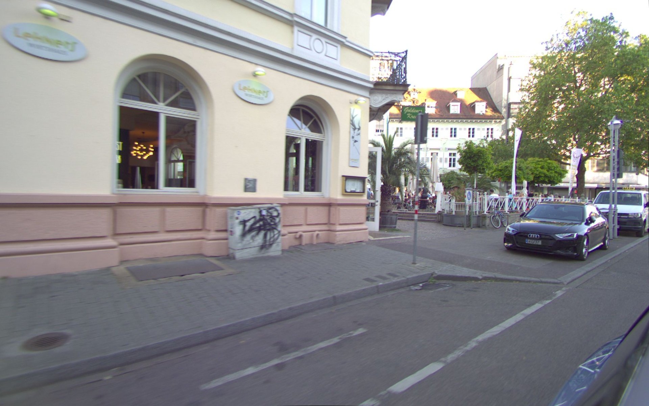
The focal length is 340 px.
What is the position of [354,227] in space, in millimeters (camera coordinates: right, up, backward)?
(965, -785, -9583)

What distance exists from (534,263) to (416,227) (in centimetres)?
727

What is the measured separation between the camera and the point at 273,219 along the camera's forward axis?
7.39 meters

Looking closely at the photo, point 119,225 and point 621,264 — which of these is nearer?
point 119,225

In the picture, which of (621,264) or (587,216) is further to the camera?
(587,216)

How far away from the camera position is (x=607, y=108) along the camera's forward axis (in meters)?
23.4

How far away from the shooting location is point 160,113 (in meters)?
6.73

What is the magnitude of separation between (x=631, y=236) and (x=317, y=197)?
13091 millimetres

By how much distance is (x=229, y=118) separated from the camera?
23.5ft

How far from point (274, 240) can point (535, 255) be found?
6.58 m

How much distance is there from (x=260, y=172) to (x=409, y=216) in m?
12.2

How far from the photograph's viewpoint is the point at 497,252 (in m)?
8.68

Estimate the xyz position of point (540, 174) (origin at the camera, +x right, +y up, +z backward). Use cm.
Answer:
(1468, 158, -2233)

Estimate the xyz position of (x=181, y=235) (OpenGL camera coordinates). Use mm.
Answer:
(-2812, -708, -6819)

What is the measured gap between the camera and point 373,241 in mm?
9678

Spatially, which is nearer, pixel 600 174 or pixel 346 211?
pixel 346 211

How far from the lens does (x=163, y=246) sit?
6.57m

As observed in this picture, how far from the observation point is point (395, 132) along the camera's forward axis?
1426 centimetres

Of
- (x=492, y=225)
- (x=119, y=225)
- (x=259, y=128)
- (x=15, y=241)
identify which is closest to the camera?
(x=15, y=241)

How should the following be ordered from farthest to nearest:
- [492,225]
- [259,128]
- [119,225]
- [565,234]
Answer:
[492,225] → [565,234] → [259,128] → [119,225]

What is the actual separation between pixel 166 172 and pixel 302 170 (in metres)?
3.45

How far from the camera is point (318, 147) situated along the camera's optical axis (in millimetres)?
9895

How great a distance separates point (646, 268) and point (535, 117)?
2684cm
